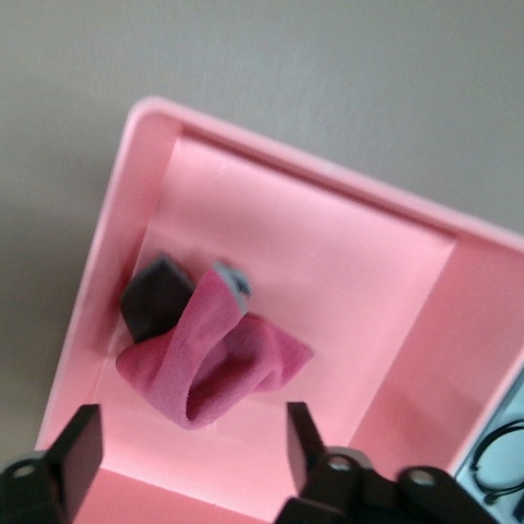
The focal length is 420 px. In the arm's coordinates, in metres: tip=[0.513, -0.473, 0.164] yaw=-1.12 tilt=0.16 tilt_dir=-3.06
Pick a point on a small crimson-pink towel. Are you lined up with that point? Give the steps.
Small crimson-pink towel: at (218, 366)
Where the gripper would land: (213, 315)
Gap right in the picture ≈ 0.002 m
Gap up in the picture ≈ -0.043 m
Picture right, in the arm's axes = (cos(yaw), sin(yaw)) = (cos(-1.12), sin(-1.12)) = (0.436, -0.900)
Picture up, in the arm's axes = (-sin(yaw), cos(yaw)) = (0.900, 0.436)
Move = gap right × picture right + gap up × picture up = 0.002 × (0.436, -0.900) + (-0.043) × (0.900, 0.436) = (-0.038, -0.021) m
Target = tip + move = (0.513, -0.473) + (-0.038, -0.021) = (0.475, -0.494) m
Distance to move = √((-0.038)² + (-0.021)²) = 0.043 m
Lined up (within 0.02 m)? 0.043 ≥ 0.02, so no
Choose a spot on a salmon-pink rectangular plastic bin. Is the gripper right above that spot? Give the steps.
Salmon-pink rectangular plastic bin: at (483, 328)
Where the gripper would land: (213, 315)
Gap right in the picture ≈ 0.170 m
Gap up in the picture ≈ -0.010 m
Picture right, in the arm's axes = (cos(yaw), sin(yaw)) = (cos(-1.12), sin(-1.12)) = (0.436, -0.900)
Picture up, in the arm's axes = (-sin(yaw), cos(yaw)) = (0.900, 0.436)
Move = gap right × picture right + gap up × picture up = 0.170 × (0.436, -0.900) + (-0.010) × (0.900, 0.436) = (0.065, -0.157) m
Target = tip + move = (0.513, -0.473) + (0.065, -0.157) = (0.578, -0.630) m
Distance to move = √(0.065² + (-0.157)²) = 0.170 m
Lined up (within 0.02 m)? 0.170 ≥ 0.02, so no
